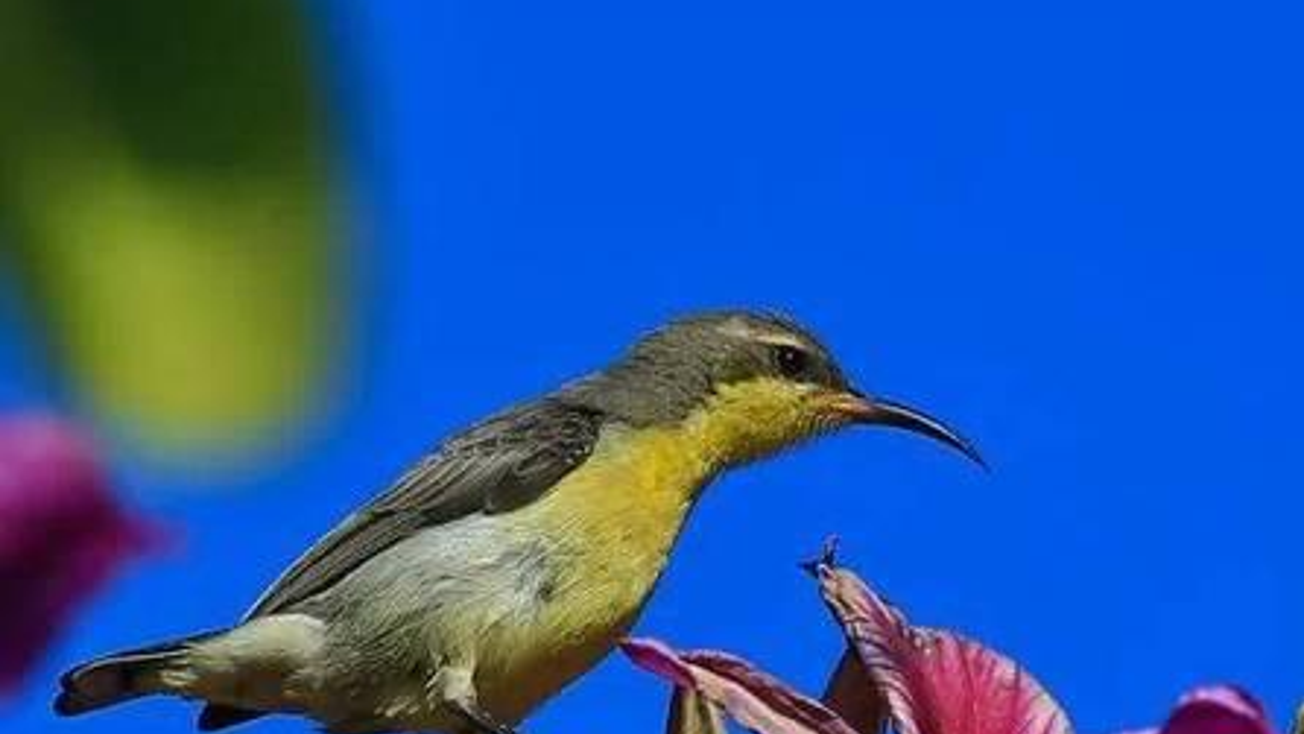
distance camera the bird at pixel x=513, y=557
In cm, please. about 41.6 cm
